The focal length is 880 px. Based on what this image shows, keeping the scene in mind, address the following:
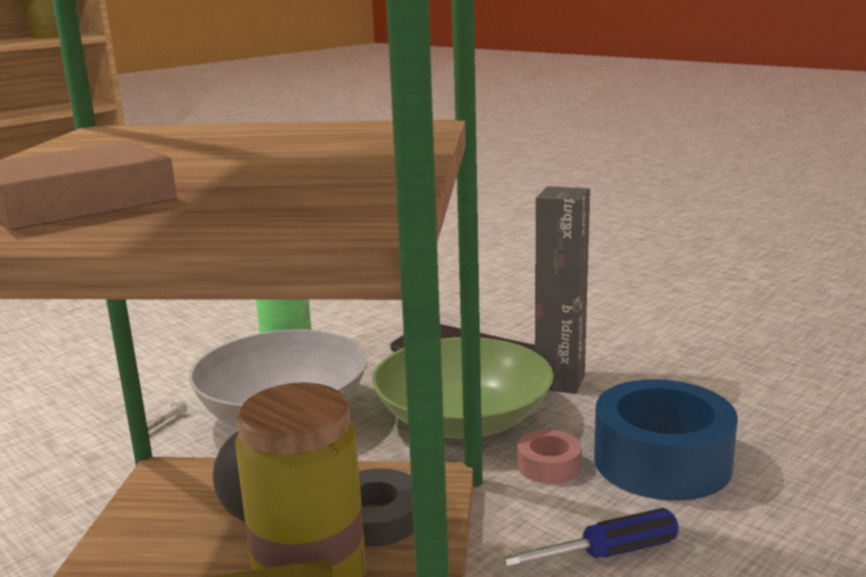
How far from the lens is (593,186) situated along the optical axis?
1.570m

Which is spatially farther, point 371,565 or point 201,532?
point 201,532

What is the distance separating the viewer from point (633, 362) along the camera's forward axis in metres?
0.894

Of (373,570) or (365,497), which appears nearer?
(373,570)

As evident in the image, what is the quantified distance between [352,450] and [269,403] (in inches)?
2.27

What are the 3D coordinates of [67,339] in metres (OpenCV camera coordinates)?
(-0.417, 0.058, 1.003)

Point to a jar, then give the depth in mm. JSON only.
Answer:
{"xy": [300, 479], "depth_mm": 503}

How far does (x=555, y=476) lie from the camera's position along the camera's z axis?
2.275 ft

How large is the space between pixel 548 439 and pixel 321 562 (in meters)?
0.268

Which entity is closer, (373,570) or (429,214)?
(429,214)

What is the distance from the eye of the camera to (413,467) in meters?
0.356

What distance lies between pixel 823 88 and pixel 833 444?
81.38 inches

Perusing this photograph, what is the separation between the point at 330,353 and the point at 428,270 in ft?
1.784

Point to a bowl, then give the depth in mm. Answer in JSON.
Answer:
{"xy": [274, 366], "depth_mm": 861}

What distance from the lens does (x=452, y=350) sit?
85.7cm

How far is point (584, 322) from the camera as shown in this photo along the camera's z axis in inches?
32.96

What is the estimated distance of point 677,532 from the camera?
0.614m

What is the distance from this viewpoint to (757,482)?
2.254 feet

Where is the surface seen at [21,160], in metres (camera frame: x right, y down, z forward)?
(-0.197, -0.061, 0.420)
